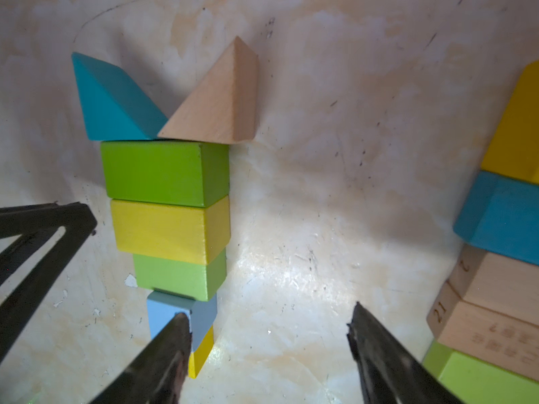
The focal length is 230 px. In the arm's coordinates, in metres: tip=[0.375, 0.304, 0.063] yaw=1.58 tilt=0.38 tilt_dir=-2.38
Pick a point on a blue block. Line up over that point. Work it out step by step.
Blue block: at (533, 223)
Where the gripper would land: (292, 269)
Error right in the picture ≈ 0.099 m
Error up in the picture ≈ 0.041 m
Picture right, in the arm's axes = (cos(yaw), sin(yaw)) = (cos(1.58), sin(1.58)) = (-0.009, 1.000)
Picture up, in the arm's axes = (-sin(yaw), cos(yaw)) = (-1.000, -0.009)
Move = error right · picture right + error up · picture up = 0.099 · (-0.009, 1.000) + 0.041 · (-1.000, -0.009) = (-0.042, 0.099) m
Target = tip + move = (0.375, 0.304) + (-0.042, 0.099) = (0.333, 0.403) m
Distance to move = √((-0.042)² + 0.099²) = 0.108 m
Lined up already (within 0.02 m)? 0.108 ≥ 0.02, so no
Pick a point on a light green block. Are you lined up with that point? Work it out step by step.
Light green block: at (194, 281)
Where the gripper would land: (292, 269)
Error right in the picture ≈ -0.051 m
Error up in the picture ≈ -0.002 m
Picture right, in the arm's axes = (cos(yaw), sin(yaw)) = (cos(1.58), sin(1.58)) = (-0.009, 1.000)
Picture up, in the arm's axes = (-sin(yaw), cos(yaw)) = (-1.000, -0.009)
Move = error right · picture right + error up · picture up = -0.051 · (-0.009, 1.000) + (-0.002) · (-1.000, -0.009) = (0.002, -0.051) m
Target = tip + move = (0.375, 0.304) + (0.002, -0.051) = (0.377, 0.253) m
Distance to move = √(0.002² + (-0.051)²) = 0.051 m
Lined up (within 0.02 m)? 0.051 ≥ 0.02, so no
